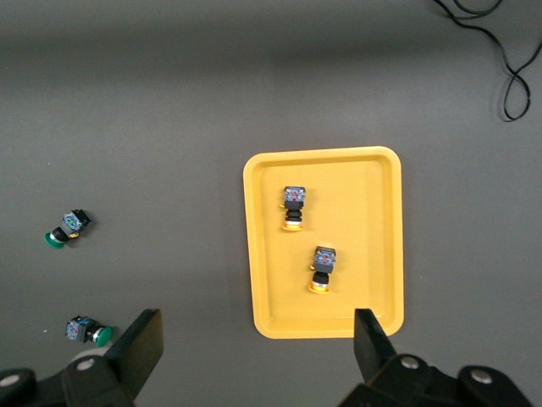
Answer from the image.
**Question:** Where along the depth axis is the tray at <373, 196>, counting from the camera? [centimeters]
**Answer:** 58 cm

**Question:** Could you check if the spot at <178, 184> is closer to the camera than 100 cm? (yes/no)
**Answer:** Yes

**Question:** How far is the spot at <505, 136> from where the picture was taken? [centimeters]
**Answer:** 55 cm

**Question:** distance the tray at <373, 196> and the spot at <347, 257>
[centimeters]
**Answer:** 12 cm

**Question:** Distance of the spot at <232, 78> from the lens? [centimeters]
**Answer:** 58 cm

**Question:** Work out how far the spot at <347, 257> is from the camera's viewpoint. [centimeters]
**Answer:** 59 cm

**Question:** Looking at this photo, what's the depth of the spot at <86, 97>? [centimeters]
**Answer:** 61 cm

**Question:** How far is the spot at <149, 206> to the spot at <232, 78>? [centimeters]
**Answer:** 28 cm

